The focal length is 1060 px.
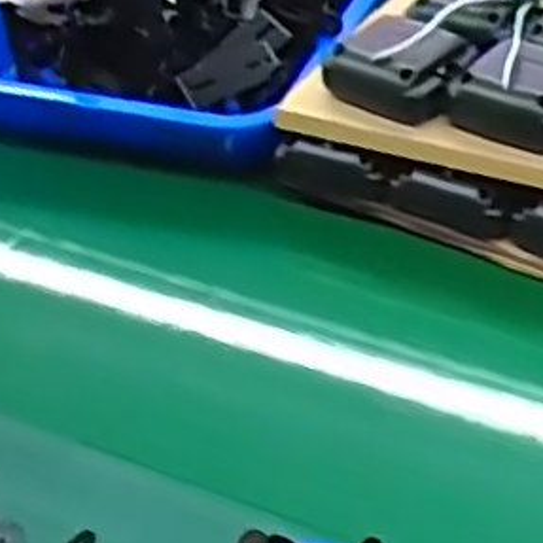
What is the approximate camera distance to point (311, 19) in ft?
2.279

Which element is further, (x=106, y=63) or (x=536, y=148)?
(x=106, y=63)

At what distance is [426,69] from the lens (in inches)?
22.73

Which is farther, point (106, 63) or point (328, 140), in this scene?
point (106, 63)

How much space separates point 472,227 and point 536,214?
0.129 feet

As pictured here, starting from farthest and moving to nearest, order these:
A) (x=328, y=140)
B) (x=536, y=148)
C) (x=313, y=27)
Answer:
(x=313, y=27) → (x=328, y=140) → (x=536, y=148)

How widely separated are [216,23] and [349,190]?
0.139 m

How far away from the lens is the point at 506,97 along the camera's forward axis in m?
0.545

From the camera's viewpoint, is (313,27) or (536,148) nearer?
(536,148)

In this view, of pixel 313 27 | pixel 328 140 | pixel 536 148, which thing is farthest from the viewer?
pixel 313 27

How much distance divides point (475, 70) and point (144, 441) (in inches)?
15.14

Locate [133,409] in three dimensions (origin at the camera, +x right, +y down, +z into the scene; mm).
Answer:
(-102, 103, 799)

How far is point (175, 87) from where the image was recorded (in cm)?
65.2

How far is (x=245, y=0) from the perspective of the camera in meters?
0.732

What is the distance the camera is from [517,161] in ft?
1.816

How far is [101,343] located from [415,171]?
0.314 m

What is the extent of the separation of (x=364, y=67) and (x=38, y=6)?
0.749 ft

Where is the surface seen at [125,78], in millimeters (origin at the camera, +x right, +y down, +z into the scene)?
(-90, -121, 712)

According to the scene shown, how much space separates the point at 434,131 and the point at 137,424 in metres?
0.342

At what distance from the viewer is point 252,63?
0.662m

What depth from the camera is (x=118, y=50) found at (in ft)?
2.378

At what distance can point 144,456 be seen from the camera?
2.638 feet

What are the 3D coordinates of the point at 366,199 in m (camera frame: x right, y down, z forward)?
(0.055, -0.041, 0.614)
